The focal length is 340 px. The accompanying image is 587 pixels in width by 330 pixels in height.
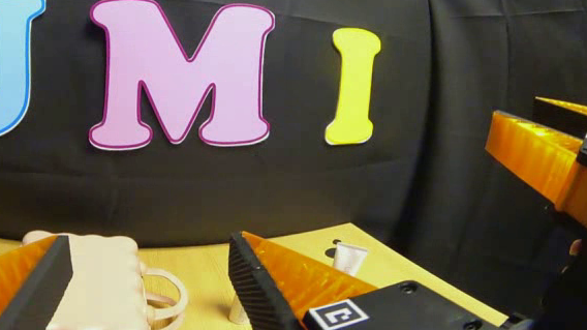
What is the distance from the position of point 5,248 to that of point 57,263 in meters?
0.706

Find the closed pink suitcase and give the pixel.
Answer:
(101, 307)

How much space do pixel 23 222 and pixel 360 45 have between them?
0.906 meters

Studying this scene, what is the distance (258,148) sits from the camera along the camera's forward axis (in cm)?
70.9

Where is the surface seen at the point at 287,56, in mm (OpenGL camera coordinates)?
(-4, 252, -672)

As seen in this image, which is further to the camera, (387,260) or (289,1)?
(387,260)

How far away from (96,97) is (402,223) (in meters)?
1.029

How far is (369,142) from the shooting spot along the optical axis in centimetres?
88.0

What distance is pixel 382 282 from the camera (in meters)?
0.723

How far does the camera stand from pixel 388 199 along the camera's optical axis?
40.24 inches

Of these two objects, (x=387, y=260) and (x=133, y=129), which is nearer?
(x=133, y=129)

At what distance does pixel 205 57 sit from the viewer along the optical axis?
57.4cm

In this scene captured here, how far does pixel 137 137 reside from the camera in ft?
1.841

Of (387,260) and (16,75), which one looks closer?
(16,75)

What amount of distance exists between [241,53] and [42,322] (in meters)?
0.613

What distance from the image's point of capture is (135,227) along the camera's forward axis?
0.665 m

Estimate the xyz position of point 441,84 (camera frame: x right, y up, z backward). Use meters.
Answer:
(0.488, 0.234, -0.950)

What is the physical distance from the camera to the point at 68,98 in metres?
0.469
